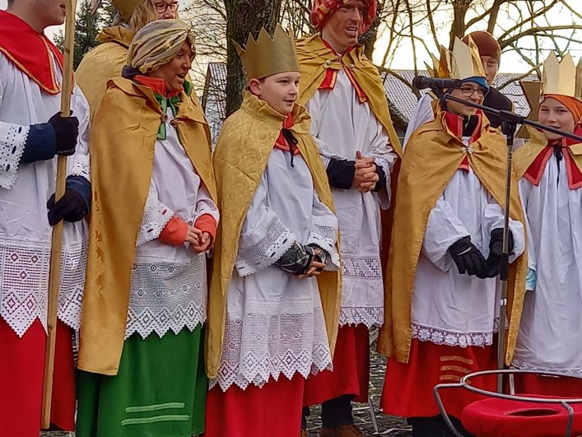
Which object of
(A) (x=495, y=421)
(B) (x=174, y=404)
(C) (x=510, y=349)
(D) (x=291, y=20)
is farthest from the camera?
(D) (x=291, y=20)

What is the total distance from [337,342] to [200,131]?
1414 millimetres

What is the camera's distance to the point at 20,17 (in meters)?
3.64

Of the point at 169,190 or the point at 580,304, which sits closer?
the point at 169,190

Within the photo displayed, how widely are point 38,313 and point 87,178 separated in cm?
59

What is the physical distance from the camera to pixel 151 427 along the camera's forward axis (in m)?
3.86

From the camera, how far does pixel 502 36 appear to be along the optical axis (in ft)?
47.8

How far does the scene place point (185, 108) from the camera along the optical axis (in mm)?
4087

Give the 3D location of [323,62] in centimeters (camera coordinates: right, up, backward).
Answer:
(18, 85, -489)

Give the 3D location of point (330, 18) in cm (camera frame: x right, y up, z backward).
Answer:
(22, 109, -495)

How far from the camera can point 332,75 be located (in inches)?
192

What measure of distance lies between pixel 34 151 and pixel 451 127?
2.25 m

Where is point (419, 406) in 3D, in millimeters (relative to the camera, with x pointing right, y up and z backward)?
(673, -984, -4749)

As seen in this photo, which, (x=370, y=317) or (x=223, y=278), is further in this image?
(x=370, y=317)

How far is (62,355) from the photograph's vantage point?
3676mm

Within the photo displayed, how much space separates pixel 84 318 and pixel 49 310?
0.60 ft

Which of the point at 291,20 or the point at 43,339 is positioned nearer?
the point at 43,339

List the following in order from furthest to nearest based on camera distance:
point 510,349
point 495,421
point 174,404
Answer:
point 510,349, point 174,404, point 495,421

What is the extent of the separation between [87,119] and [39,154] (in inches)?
18.0

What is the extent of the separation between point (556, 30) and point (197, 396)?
11.6 meters

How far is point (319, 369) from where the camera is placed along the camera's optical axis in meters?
4.32

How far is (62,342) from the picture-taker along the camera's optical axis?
12.1ft

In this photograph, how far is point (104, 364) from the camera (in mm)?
3653
